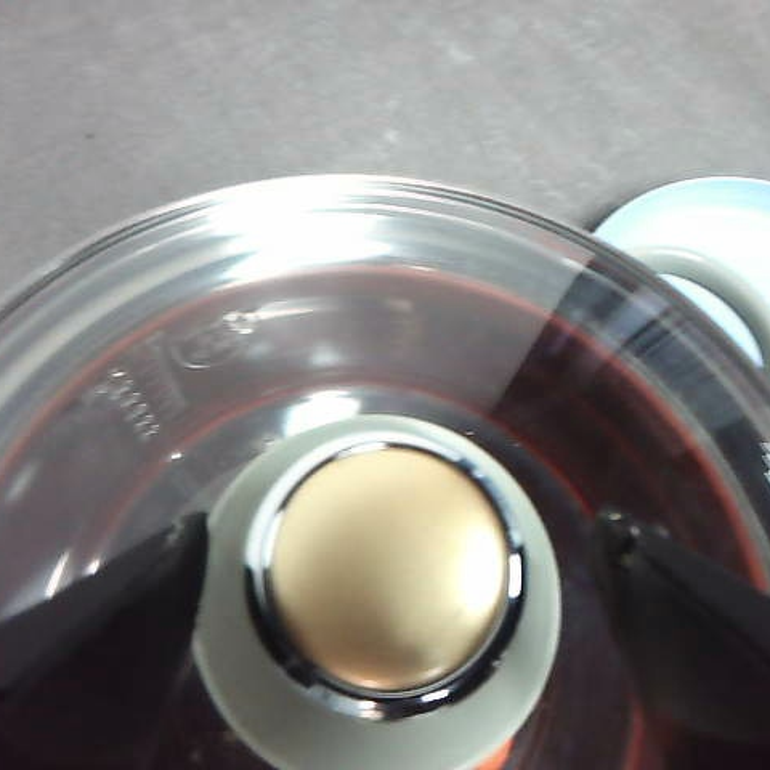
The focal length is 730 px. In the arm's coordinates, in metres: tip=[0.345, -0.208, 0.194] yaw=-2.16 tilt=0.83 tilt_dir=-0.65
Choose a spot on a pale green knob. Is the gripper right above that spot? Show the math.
Pale green knob: at (387, 579)
Going straight down, the gripper lands at: (401, 533)
Gap right in the picture: about -0.004 m
Gap up in the picture: about -0.011 m
Picture right, in the arm's axes = (cos(yaw), sin(yaw)) = (cos(-2.16), sin(-2.16)) = (-0.556, -0.831)
Picture up, in the arm's axes = (-sin(yaw), cos(yaw)) = (0.831, -0.556)
Move = gap right * picture right + gap up * picture up = -0.004 * (-0.556, -0.831) + (-0.011) * (0.831, -0.556) = (-0.007, 0.009) m
Goal = tip + move = (0.345, -0.208) + (-0.007, 0.009) = (0.338, -0.199) m
Length of the move = sqrt((-0.007)^2 + 0.009^2) = 0.011 m
Lined up (within 0.02 m)? 0.011 < 0.02, so yes
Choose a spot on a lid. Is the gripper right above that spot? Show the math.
Lid: at (358, 307)
Going straight down, the gripper lands at: (401, 533)
Gap right in the picture: about -0.010 m
Gap up in the picture: about 0.086 m
Picture right, in the arm's axes = (cos(yaw), sin(yaw)) = (cos(-2.16), sin(-2.16)) = (-0.556, -0.831)
Picture up, in the arm's axes = (-sin(yaw), cos(yaw)) = (0.831, -0.556)
Move = gap right * picture right + gap up * picture up = -0.010 * (-0.556, -0.831) + 0.086 * (0.831, -0.556) = (0.077, -0.040) m
Goal = tip + move = (0.345, -0.208) + (0.077, -0.040) = (0.422, -0.248) m
Length of the move = sqrt(0.077^2 + (-0.040)^2) = 0.087 m
Lined up (within 0.02 m)? 0.087 >= 0.02, so no
